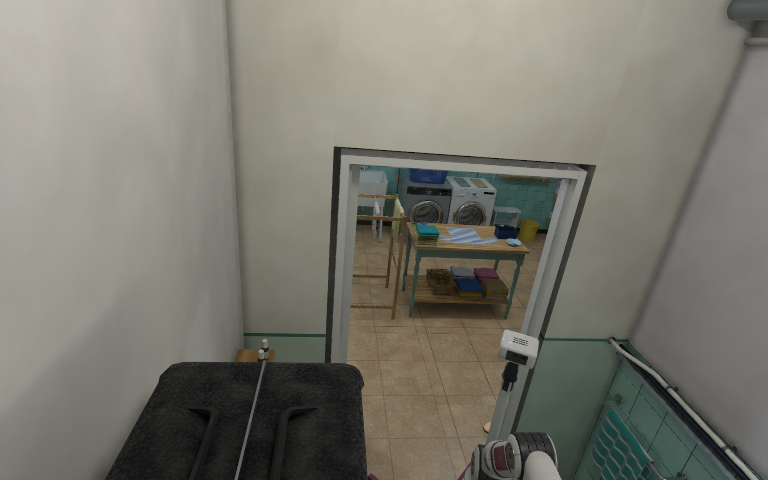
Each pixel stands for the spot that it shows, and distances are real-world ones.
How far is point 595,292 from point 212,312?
150.6cm

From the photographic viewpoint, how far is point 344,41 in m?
1.296

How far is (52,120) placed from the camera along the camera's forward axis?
50.2 cm

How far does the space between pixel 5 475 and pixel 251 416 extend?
0.842ft

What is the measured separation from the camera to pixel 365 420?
2.979 meters

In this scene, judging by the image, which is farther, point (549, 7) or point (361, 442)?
point (549, 7)

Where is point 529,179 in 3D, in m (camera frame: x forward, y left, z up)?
(6.256, -2.166, 0.901)

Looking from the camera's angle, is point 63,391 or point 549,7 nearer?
point 63,391

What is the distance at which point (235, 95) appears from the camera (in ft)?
4.365

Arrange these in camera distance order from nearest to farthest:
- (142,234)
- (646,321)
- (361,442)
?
(361,442)
(142,234)
(646,321)

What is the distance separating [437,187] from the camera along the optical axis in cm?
550.3

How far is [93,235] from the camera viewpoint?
0.600 metres

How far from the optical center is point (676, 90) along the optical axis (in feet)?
4.781

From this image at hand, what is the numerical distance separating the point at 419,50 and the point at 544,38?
406 mm

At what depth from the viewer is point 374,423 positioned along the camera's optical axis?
2.962 m

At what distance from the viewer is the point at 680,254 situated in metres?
1.653

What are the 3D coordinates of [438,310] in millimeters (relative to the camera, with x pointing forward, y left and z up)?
(4362, -566, -732)

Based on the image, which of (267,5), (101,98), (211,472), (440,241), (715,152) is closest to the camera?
(211,472)

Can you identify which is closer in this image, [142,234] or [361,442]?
[361,442]

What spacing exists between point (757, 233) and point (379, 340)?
2.913 m

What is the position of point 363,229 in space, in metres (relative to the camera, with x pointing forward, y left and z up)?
(6.148, 0.300, 0.154)

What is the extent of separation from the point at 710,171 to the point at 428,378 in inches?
97.75

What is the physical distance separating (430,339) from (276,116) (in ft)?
9.726
